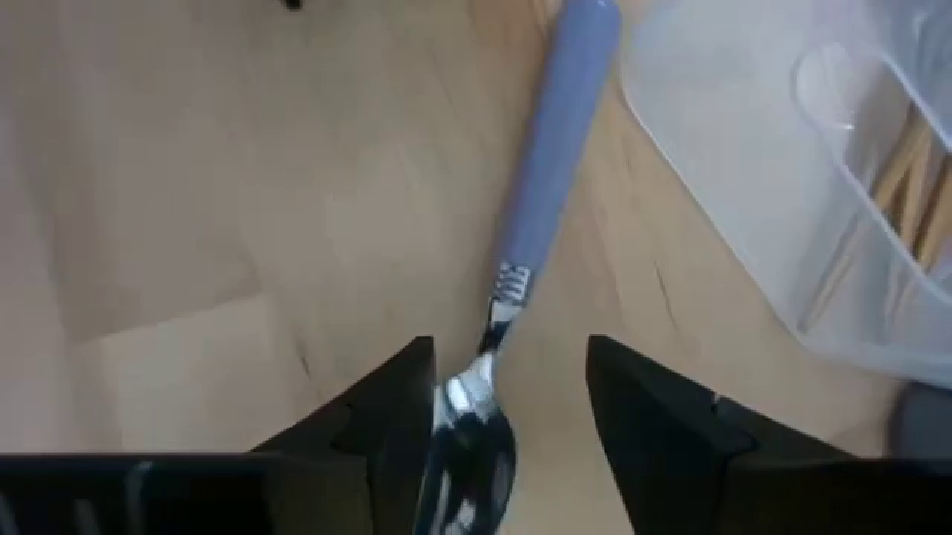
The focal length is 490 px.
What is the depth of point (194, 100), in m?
0.125
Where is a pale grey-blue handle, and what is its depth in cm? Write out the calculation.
Position in the image: (576, 27)
Edge pixels: (530, 125), (585, 140)
Apparent size = √((585 - 530)² + (140 - 125)²) = 57 px
Real size ≈ 1.6 cm
Depth = focal length × real size / apparent size = 490 × 1.6 / 57 = 13.8 cm
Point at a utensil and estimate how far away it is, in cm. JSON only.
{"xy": [470, 465], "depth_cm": 12.5}
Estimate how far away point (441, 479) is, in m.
0.123
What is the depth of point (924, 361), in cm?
14.8
